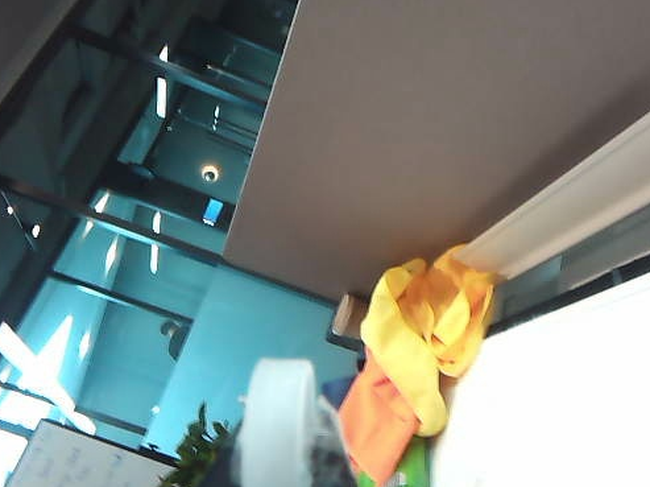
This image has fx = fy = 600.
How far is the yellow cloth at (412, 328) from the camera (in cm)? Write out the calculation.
Actual size ≈ 14.0 cm
Edges: (369, 309), (475, 357)
Size in pixels = √((475 - 369)² + (357 - 309)²) = 116 px
Distance from the camera = focal length · actual size / size in pixels = 600 · 14.0 / 116 = 72.4 cm
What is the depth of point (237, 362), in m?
2.905
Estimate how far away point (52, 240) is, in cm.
416.1
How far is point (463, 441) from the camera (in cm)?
66.6
